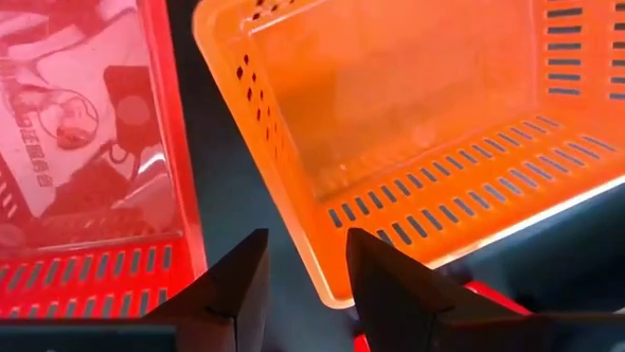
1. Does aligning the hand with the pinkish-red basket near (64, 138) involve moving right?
no
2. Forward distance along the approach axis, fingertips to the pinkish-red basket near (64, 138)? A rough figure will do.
4 centimeters
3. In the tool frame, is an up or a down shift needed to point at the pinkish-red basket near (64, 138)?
up
